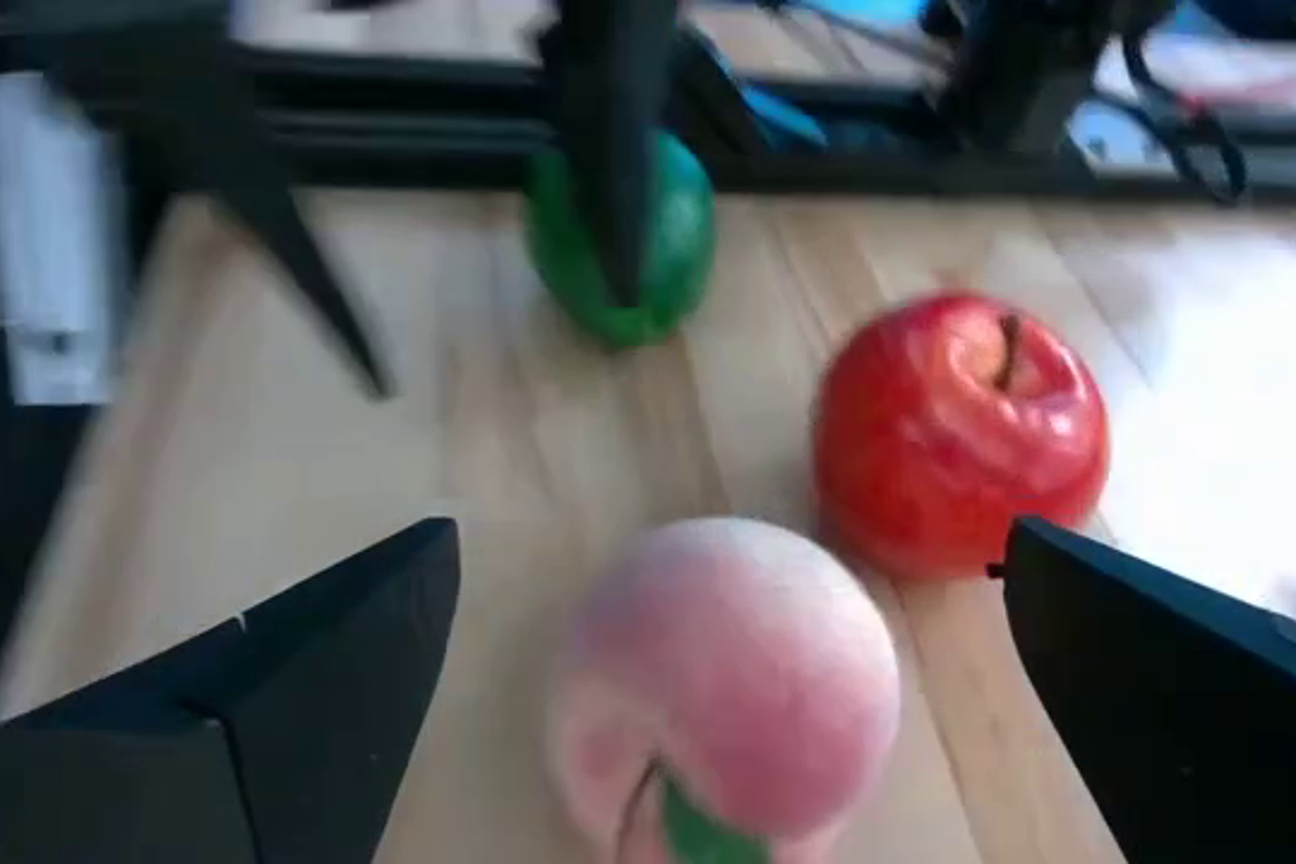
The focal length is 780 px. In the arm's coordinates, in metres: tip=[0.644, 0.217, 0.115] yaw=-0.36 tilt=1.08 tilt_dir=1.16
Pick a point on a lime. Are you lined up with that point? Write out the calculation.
Lime: pixel (673, 231)
Going straight down, the gripper lands at: (710, 689)
Offset right in the picture ≈ -0.006 m
Offset up in the picture ≈ 0.167 m
Picture right, in the arm's axes = (cos(yaw), sin(yaw)) = (cos(-0.36), sin(-0.36)) = (0.936, -0.352)
Picture up, in the arm's axes = (-sin(yaw), cos(yaw)) = (0.352, 0.936)
Move = offset right · picture right + offset up · picture up = -0.006 · (0.936, -0.352) + 0.167 · (0.352, 0.936) = (0.053, 0.158) m
Target = tip + move = (0.644, 0.217) + (0.053, 0.158) = (0.697, 0.375) m
Distance to move = √(0.053² + 0.158²) = 0.167 m
Lined up (within 0.02 m)? 0.167 ≥ 0.02, so no
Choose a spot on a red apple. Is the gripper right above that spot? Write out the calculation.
Red apple: pixel (958, 433)
Going straight down, the gripper lands at: (710, 689)
Offset right in the picture ≈ 0.068 m
Offset up in the picture ≈ 0.075 m
Picture right, in the arm's axes = (cos(yaw), sin(yaw)) = (cos(-0.36), sin(-0.36)) = (0.936, -0.352)
Picture up, in the arm's axes = (-sin(yaw), cos(yaw)) = (0.352, 0.936)
Move = offset right · picture right + offset up · picture up = 0.068 · (0.936, -0.352) + 0.075 · (0.352, 0.936) = (0.090, 0.046) m
Target = tip + move = (0.644, 0.217) + (0.090, 0.046) = (0.734, 0.263) m
Distance to move = √(0.090² + 0.046²) = 0.101 m
Lined up (within 0.02 m)? 0.101 ≥ 0.02, so no
